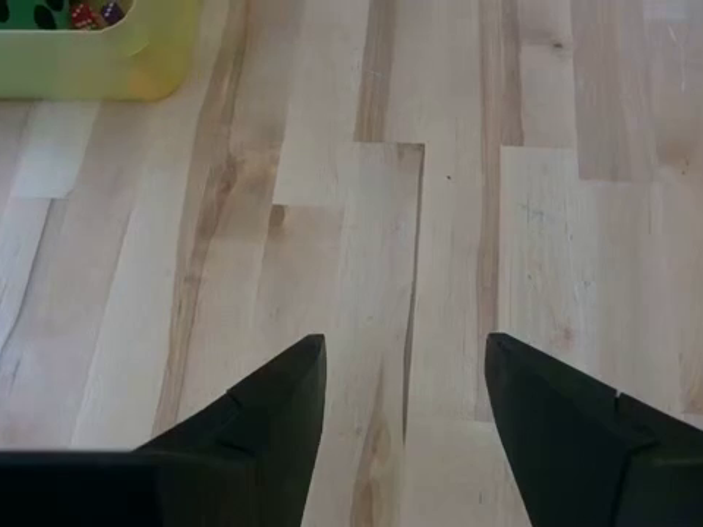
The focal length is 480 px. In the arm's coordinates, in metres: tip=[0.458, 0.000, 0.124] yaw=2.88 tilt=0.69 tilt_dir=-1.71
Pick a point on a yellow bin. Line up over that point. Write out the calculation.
Yellow bin: pixel (71, 66)
Spot straight below the gripper: (415, 394)
Gap right in the picture: about -0.201 m
Gap up in the picture: about 0.191 m
Picture right, in the arm's axes = (cos(yaw), sin(yaw)) = (cos(2.88), sin(2.88)) = (-0.966, 0.259)
Picture up, in the arm's axes = (-sin(yaw), cos(yaw)) = (-0.259, -0.966)
Move = gap right * picture right + gap up * picture up = -0.201 * (-0.966, 0.259) + 0.191 * (-0.259, -0.966) = (0.145, -0.237) m
Target = tip + move = (0.458, 0.000) + (0.145, -0.237) = (0.603, -0.237) m
Distance to move = sqrt(0.145^2 + (-0.237)^2) = 0.278 m
Lined up before moving (within 0.02 m)? 0.278 >= 0.02, so no
